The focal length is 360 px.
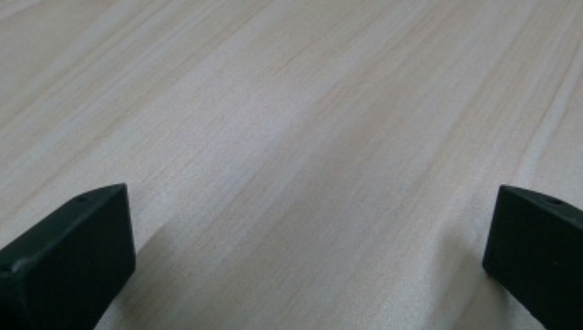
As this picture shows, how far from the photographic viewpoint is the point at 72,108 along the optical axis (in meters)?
0.12

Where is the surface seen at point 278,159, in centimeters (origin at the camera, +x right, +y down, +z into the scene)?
(-0.4, -0.2, 11.7)

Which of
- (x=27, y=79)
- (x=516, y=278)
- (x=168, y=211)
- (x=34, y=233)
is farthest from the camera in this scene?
(x=27, y=79)

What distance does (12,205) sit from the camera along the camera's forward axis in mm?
106

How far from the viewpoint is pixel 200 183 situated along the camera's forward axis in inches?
4.41

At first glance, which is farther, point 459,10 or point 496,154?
point 459,10

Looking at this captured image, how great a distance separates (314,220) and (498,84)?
0.282 ft

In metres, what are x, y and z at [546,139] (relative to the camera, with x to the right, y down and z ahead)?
(0.085, -0.008, 0.124)

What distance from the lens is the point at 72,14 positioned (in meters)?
0.14

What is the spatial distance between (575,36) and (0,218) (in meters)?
0.21

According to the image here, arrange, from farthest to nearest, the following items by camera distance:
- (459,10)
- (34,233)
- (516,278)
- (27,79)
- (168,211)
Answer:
(459,10)
(27,79)
(168,211)
(516,278)
(34,233)

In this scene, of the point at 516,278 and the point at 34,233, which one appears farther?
the point at 516,278

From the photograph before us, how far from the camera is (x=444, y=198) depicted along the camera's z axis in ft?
0.37

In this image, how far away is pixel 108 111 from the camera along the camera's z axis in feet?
0.40

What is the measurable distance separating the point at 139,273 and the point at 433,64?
12.3 centimetres

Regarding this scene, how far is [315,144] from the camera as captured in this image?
120 millimetres

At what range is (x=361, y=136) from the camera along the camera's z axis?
0.401 feet

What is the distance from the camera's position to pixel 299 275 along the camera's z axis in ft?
0.33

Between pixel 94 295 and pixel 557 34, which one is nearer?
pixel 94 295

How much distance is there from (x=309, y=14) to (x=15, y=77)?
11.3 cm

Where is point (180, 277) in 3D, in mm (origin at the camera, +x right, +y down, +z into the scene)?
(-31, 31, 99)

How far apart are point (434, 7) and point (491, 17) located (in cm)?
2.3

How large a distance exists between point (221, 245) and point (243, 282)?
0.01 m
